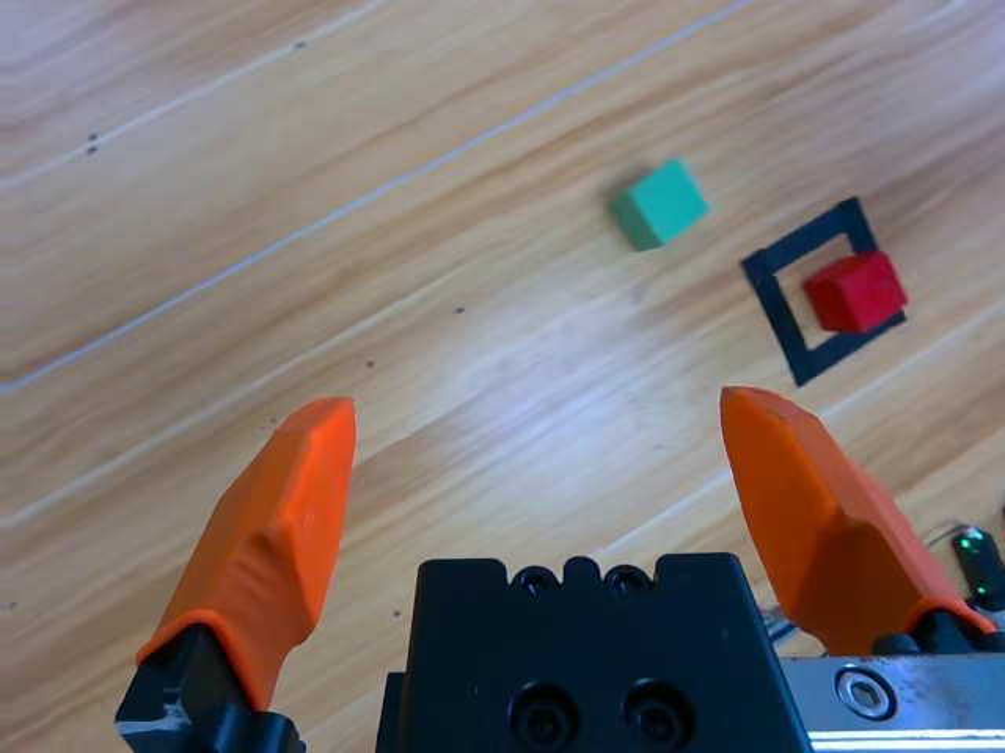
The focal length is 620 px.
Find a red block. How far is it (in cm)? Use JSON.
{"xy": [856, 294], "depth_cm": 40.3}
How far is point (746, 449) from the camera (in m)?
0.12
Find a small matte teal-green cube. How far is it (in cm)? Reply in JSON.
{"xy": [665, 203], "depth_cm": 37.5}
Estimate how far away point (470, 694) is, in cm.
6.4
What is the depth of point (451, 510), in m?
0.41
